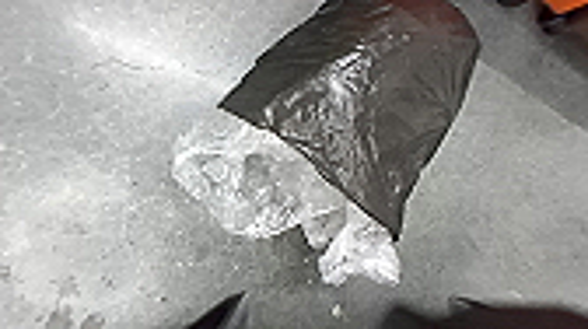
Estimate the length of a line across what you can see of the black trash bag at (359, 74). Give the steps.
Real span: about 23.2 cm
Endpoints: (300, 29), (442, 137)
Span in pixels = sqrt((442 - 300)^2 + (137 - 29)^2) = 178 px
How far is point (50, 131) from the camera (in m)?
0.412
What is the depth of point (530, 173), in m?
0.819
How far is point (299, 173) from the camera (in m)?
0.401
